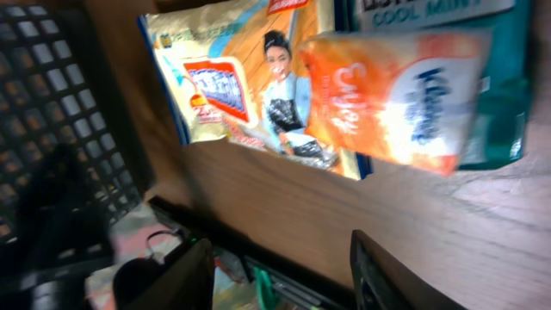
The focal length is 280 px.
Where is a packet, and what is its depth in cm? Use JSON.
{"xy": [394, 81], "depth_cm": 10.3}
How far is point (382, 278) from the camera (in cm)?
6.4
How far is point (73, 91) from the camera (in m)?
0.38
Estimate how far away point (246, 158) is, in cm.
30.6
